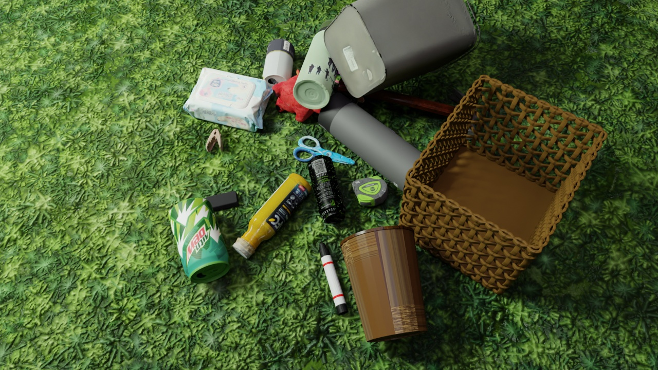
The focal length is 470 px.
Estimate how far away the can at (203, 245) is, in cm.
87.8
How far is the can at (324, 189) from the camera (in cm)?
93.0
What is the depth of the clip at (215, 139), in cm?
102.2
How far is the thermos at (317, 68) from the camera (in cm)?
100.5
